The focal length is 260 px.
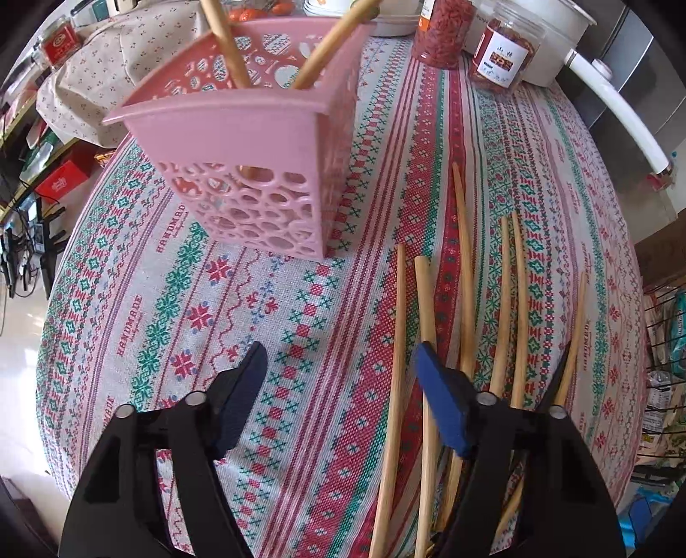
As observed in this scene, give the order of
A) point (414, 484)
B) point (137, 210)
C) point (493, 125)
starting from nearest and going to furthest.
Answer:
point (414, 484) → point (137, 210) → point (493, 125)

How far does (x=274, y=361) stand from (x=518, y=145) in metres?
0.27

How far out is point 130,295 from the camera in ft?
0.43

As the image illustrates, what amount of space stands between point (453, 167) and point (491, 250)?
66 mm

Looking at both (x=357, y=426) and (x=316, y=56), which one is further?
(x=357, y=426)

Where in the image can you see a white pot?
[553, 47]

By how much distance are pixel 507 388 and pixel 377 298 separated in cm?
9.6

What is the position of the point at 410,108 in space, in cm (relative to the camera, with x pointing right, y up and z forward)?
(5.9, 14.9, 18.9)

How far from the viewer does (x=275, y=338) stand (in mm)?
129

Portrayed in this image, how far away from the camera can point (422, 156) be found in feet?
0.56

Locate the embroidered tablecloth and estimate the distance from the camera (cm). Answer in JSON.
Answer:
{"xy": [214, 308], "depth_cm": 13.1}

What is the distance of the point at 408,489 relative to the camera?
10.5cm

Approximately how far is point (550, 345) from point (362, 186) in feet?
0.54

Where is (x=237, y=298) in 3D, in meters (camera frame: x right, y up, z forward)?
(-0.057, -0.010, 0.134)

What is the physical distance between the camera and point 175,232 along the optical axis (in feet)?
0.47

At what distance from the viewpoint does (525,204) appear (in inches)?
6.55

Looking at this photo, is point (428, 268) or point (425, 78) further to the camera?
point (425, 78)

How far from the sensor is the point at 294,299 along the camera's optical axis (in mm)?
136

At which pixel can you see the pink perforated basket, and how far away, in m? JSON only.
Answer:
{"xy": [239, 171], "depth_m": 0.075}

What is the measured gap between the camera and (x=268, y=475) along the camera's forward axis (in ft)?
0.34
